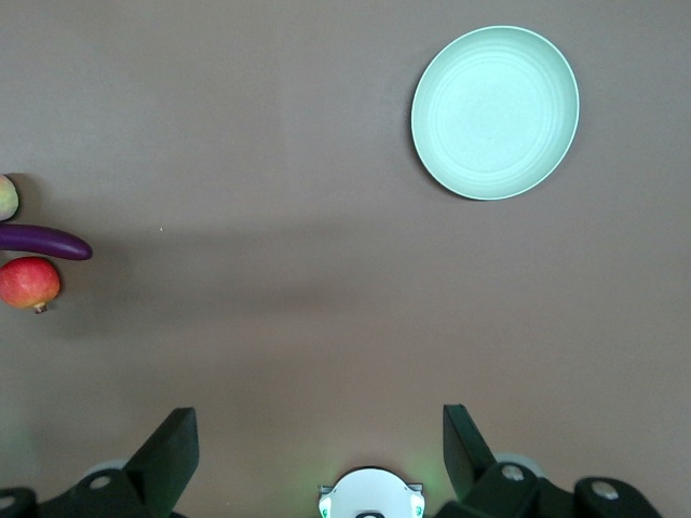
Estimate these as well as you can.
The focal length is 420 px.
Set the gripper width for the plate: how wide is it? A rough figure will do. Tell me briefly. I'd estimate 22 cm.
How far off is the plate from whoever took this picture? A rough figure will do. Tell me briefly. About 57 cm from the camera.
